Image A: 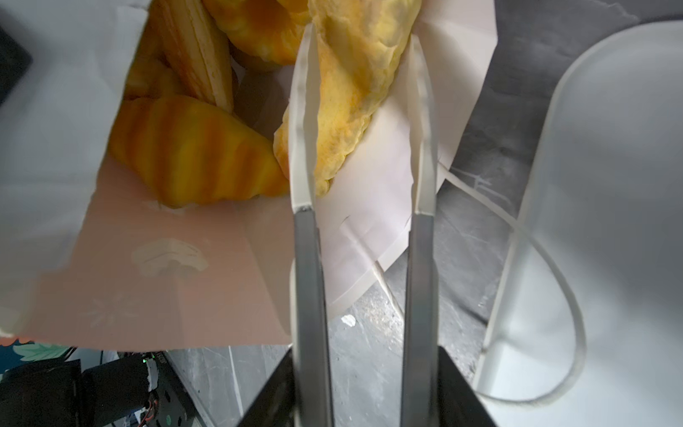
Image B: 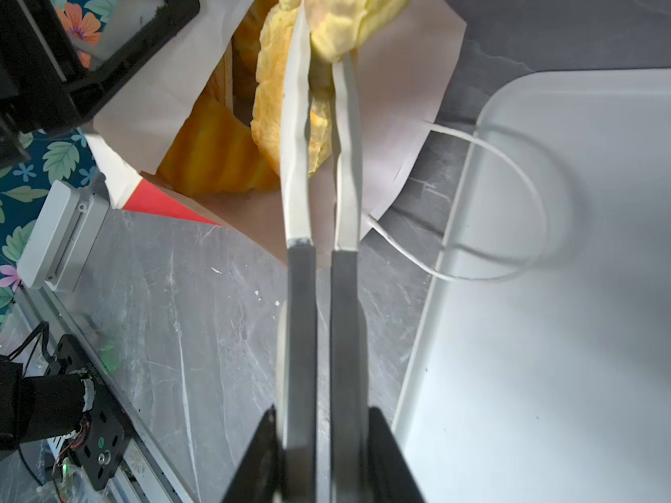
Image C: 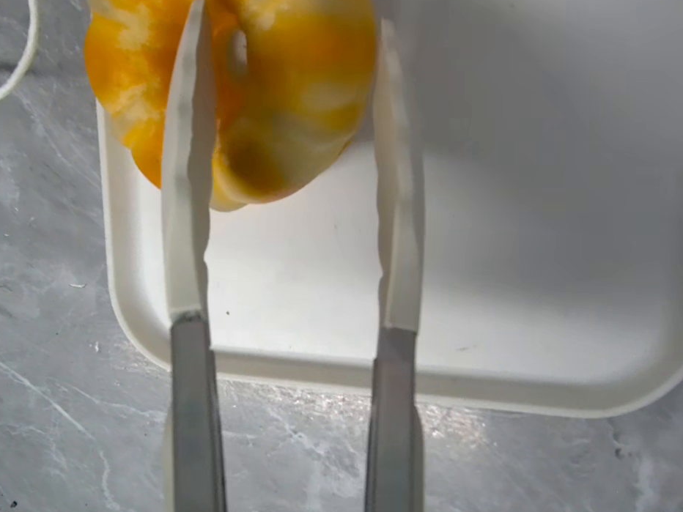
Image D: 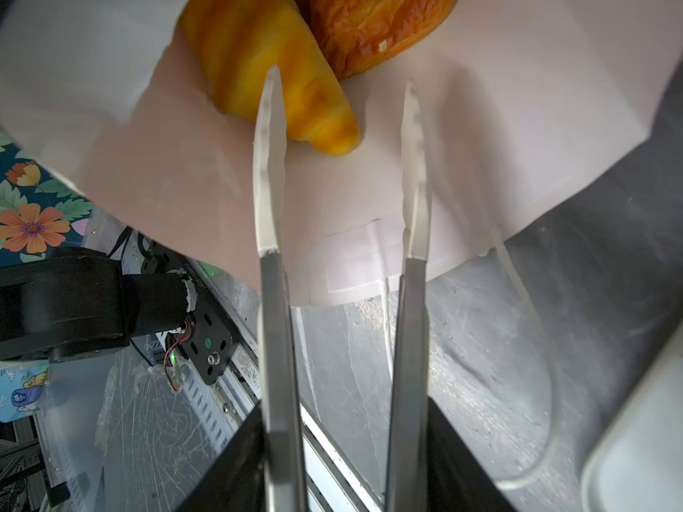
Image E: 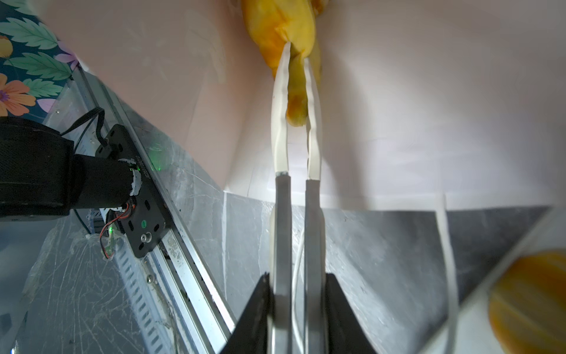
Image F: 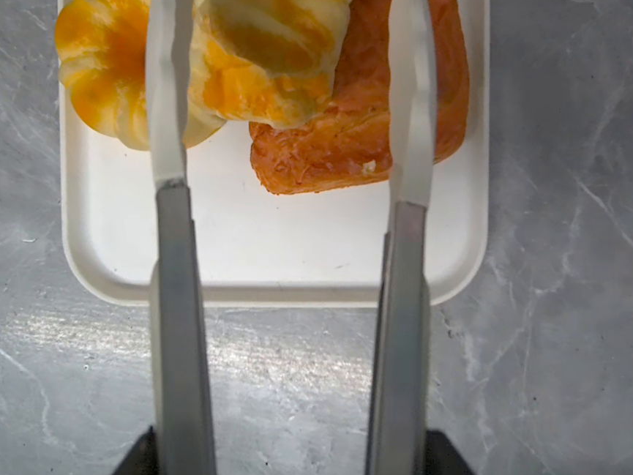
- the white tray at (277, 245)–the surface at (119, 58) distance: 4.7 inches
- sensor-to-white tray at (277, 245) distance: 10.5 inches
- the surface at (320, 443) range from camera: 11.2 inches
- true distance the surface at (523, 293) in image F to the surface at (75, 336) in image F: 9.6 inches
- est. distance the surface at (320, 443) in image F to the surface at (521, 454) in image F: 4.2 inches
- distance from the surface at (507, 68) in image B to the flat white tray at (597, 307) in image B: 6.7 inches
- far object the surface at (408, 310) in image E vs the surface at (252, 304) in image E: the surface at (408, 310) in image E
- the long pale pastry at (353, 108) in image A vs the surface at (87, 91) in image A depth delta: 2.3 inches
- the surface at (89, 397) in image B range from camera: 15.6 inches
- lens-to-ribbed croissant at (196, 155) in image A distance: 7.7 inches
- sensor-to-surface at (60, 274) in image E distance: 13.1 inches
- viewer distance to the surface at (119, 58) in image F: 8.5 inches
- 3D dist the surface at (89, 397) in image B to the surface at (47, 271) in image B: 7.4 inches
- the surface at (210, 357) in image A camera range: 13.3 inches
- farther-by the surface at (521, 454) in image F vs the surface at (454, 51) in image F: 2.6 inches
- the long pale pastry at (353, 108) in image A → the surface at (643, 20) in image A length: 5.9 inches
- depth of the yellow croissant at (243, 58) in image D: 5.7 inches
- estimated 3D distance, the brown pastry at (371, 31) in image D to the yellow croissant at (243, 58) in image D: 3.1 inches
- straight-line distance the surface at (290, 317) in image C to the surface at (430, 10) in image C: 4.6 inches
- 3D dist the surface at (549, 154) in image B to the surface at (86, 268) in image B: 22.7 inches
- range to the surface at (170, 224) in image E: 10.5 inches
